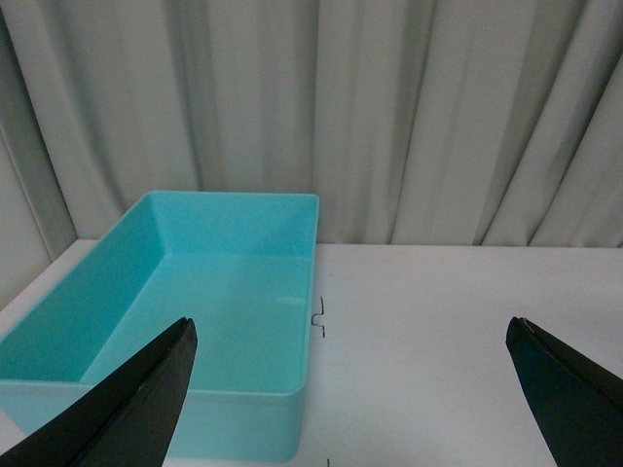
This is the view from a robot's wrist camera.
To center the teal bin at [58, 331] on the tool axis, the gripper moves 24.8 centimetres left and 18.9 centimetres down.
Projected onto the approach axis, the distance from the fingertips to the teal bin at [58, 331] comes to 19.5 centimetres.
